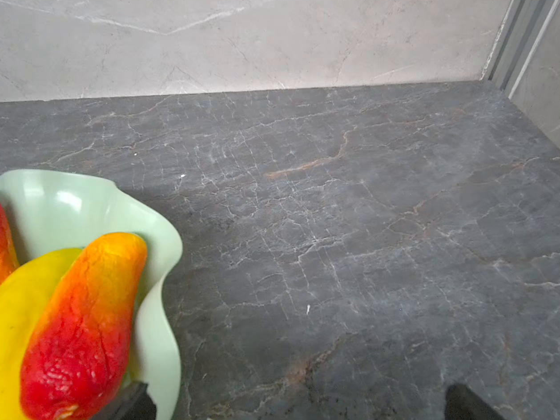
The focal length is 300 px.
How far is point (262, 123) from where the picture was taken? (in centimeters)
35.1 cm.

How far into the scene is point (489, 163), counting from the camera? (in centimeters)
27.6 cm.

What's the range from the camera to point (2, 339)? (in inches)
5.6 in.

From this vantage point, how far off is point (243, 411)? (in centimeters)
15.7 cm.

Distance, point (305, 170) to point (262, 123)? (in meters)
0.096 m.

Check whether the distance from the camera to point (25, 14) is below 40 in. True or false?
True.

